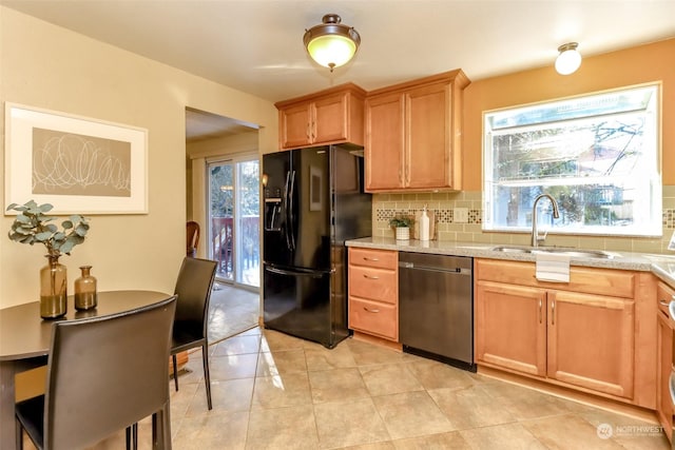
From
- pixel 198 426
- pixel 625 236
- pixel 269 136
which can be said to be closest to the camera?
pixel 198 426

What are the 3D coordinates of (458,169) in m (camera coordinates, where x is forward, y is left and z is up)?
(2.84, -1.06, 0.49)

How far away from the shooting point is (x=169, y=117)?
100 inches

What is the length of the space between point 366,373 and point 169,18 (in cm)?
269

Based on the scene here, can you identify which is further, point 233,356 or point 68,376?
point 233,356

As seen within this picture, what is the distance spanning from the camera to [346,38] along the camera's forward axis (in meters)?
1.86

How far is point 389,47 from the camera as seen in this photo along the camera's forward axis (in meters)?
2.27

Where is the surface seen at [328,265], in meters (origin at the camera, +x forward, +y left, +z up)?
(2.87, 0.08, -0.35)

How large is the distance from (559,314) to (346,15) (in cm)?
224

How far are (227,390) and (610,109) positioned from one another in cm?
340

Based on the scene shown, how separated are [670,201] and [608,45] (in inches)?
45.0

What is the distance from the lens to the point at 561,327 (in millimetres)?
2053

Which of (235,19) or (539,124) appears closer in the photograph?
(235,19)

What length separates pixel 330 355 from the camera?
2.74m

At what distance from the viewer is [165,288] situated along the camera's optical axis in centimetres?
258

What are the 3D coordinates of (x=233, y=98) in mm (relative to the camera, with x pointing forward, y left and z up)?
(3029, 970, 1181)

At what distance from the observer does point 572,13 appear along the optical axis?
187 cm

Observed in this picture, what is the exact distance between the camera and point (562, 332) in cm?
205

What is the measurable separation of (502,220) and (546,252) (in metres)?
0.60

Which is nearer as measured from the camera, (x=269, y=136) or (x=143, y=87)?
(x=143, y=87)

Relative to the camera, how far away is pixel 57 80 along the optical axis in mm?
2000

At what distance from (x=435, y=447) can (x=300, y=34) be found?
2530mm

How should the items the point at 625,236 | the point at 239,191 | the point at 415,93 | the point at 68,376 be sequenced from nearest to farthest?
the point at 68,376 < the point at 625,236 < the point at 415,93 < the point at 239,191
